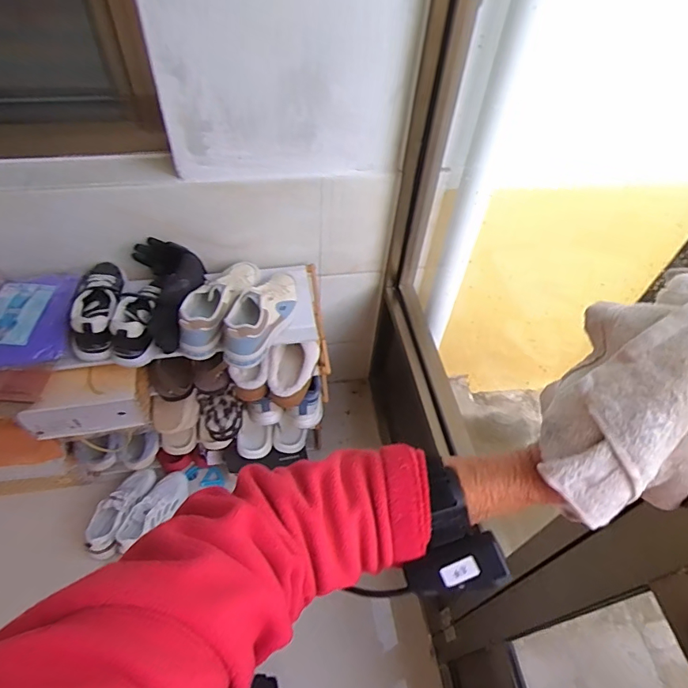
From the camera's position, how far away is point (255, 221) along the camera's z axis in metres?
1.120

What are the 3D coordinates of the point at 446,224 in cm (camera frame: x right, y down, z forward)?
(26.9, -31.2, 122.7)

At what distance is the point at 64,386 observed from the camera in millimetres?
961

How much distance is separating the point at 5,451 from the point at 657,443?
134.4 centimetres

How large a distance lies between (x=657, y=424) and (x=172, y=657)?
0.946 feet

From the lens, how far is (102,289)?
3.234 ft

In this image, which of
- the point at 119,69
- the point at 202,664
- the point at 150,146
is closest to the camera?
the point at 202,664

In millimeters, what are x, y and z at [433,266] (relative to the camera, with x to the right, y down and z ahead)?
(254, -220, 1324)

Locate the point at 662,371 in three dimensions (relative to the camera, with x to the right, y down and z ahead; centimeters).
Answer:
(19.5, 1.7, 28.6)

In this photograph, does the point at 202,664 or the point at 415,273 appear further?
the point at 415,273

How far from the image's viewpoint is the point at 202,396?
119.6cm

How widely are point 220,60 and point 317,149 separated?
25.0 centimetres

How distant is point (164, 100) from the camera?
87.8 centimetres

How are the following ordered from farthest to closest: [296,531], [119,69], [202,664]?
[119,69]
[296,531]
[202,664]

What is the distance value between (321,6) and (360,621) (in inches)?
86.83

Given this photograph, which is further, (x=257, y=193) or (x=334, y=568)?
(x=257, y=193)

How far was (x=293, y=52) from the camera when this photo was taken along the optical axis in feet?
2.825

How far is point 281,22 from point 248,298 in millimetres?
511

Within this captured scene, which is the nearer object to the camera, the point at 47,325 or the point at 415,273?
the point at 47,325

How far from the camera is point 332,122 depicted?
0.977 metres

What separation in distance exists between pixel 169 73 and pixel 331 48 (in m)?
0.300

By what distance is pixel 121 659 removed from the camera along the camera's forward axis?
0.198 meters

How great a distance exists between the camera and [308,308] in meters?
1.119
